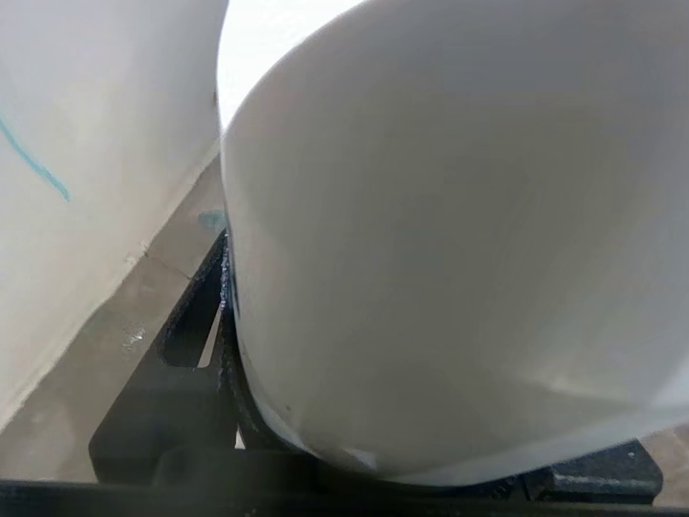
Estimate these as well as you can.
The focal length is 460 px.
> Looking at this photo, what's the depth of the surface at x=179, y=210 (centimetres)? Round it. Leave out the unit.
26
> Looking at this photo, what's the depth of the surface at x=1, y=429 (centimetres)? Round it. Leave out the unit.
21
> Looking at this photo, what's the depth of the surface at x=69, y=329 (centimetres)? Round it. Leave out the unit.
23
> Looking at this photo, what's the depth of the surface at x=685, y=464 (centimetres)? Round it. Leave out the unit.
23
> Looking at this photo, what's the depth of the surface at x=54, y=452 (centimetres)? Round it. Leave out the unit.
21
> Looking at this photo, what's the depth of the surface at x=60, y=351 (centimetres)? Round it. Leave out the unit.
22
